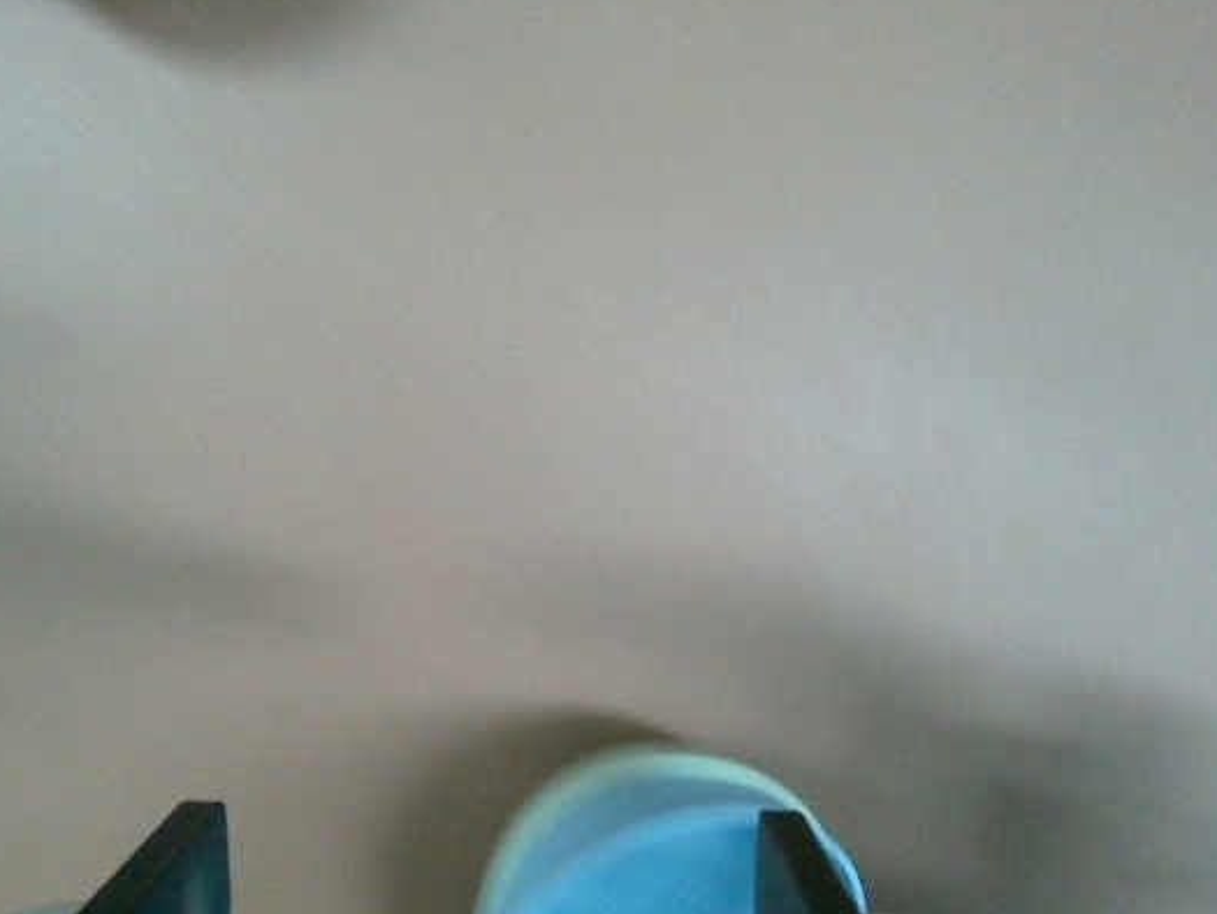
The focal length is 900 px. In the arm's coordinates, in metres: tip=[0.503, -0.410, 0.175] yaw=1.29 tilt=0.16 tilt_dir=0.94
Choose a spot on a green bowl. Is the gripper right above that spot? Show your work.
Green bowl: pixel (538, 845)
Where the gripper would land: (451, 619)
Gap right in the picture: about 0.025 m
Gap up in the picture: about -0.068 m
Picture right, in the arm's axes = (cos(yaw), sin(yaw)) = (cos(1.29), sin(1.29)) = (0.277, 0.961)
Picture up, in the arm's axes = (-sin(yaw), cos(yaw)) = (-0.961, 0.277)
Move = gap right * picture right + gap up * picture up = 0.025 * (0.277, 0.961) + (-0.068) * (-0.961, 0.277) = (0.072, 0.005) m
New position = tip + move = (0.503, -0.410) + (0.072, 0.005) = (0.575, -0.405) m
Distance to move = sqrt(0.072^2 + 0.005^2) = 0.072 m
Lined up (within 0.02 m)? 0.072 >= 0.02, so no
